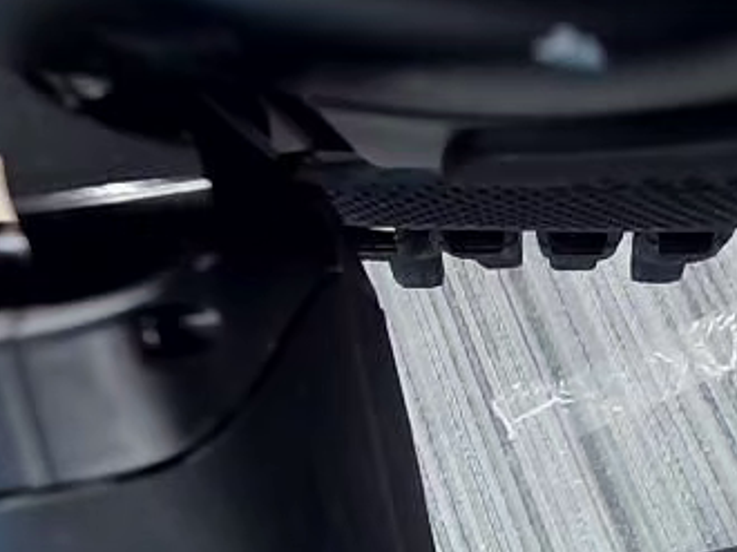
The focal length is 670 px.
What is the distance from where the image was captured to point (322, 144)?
70 millimetres

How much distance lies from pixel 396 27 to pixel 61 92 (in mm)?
28

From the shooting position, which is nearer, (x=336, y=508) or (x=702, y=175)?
(x=336, y=508)

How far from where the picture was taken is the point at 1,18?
63 mm

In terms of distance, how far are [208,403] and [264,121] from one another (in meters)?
0.030

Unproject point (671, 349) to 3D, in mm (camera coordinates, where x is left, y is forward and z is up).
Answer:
(-262, 552, -61)

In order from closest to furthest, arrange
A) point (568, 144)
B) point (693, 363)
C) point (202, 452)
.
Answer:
point (202, 452) → point (568, 144) → point (693, 363)

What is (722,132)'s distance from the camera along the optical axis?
0.217 ft

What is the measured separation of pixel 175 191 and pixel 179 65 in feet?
0.033

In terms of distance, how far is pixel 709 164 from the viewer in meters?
0.071

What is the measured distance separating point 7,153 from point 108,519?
0.035 metres

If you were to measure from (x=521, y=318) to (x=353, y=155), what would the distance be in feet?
1.857

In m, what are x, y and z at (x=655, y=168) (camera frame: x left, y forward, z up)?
(-0.032, 0.073, 0.012)

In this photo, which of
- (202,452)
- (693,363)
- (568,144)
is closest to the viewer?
(202,452)

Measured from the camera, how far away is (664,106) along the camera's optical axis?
6.4 cm

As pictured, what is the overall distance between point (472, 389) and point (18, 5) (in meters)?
0.578

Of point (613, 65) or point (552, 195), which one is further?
point (552, 195)

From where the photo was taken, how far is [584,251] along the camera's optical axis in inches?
4.43

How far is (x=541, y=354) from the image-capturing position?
0.597m

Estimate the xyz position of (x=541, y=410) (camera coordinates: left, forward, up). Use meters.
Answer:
(-0.154, 0.579, -0.118)

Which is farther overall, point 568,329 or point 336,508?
point 568,329

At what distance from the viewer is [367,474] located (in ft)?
0.203

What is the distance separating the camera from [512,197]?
0.084 meters
